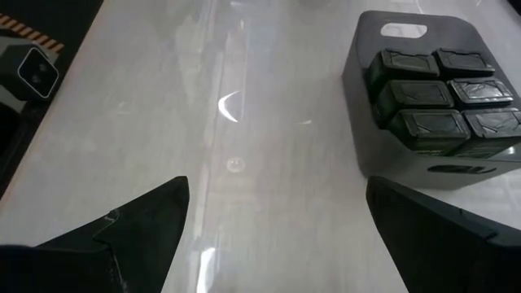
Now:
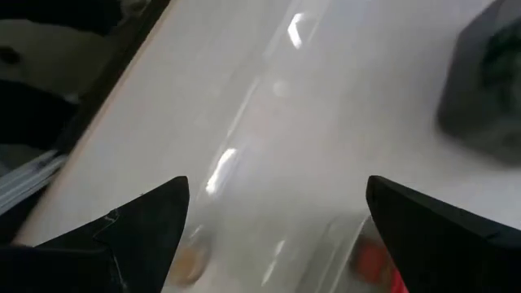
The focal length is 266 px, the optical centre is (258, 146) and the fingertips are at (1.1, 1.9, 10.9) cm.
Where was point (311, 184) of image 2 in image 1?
out of view
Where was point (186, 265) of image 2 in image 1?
out of view
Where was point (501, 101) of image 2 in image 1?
[401, 139]
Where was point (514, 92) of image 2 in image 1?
[407, 126]
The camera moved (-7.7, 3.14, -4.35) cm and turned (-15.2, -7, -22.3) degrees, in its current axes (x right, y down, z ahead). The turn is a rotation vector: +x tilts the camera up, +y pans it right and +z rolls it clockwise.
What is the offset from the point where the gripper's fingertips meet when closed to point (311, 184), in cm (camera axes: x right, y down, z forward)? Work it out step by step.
Same point in image 1: out of view, so can't triangulate
Depth by eye ≈ 29.3 cm
Right of the camera = (x − centre x) × depth ÷ focal length = (311 − 258) × 29.3 ÷ 266 = 5.8 cm
Down from the camera = (y − centre y) × depth ÷ focal length = (184 − 146) × 29.3 ÷ 266 = 4.2 cm
Offset = (right, down, depth) − fingertips = (5.8, 4.2, 29.3) − (1.1, 1.9, 10.9) = (4.7, 2.3, 18.4) cm
Between the fingers? no
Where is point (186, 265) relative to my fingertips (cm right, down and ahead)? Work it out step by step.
Same point in image 1: out of view, so can't triangulate
Depth by eye ≈ 22.1 cm
Right of the camera ≈ -6.1 cm
Down from the camera ≈ 10.0 cm
Offset = (right, down, depth) − fingertips = (-6.1, 10.0, 22.1) − (1.1, 1.9, 10.9) = (-7.2, 8.1, 11.2) cm
Between the fingers? no
